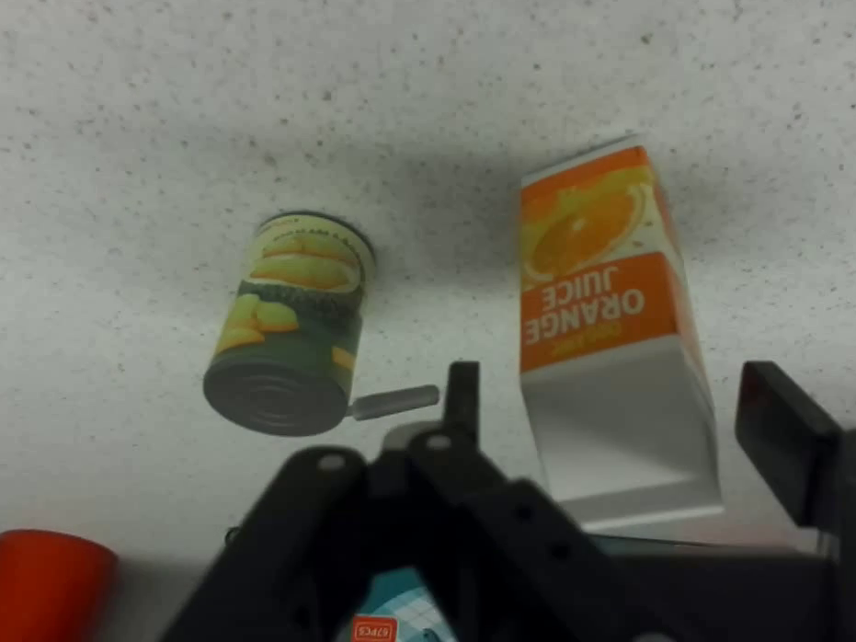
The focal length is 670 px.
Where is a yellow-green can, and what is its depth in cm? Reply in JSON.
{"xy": [294, 321], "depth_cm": 19.7}
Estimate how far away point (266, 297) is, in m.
0.20
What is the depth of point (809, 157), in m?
0.20
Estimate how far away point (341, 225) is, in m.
0.23
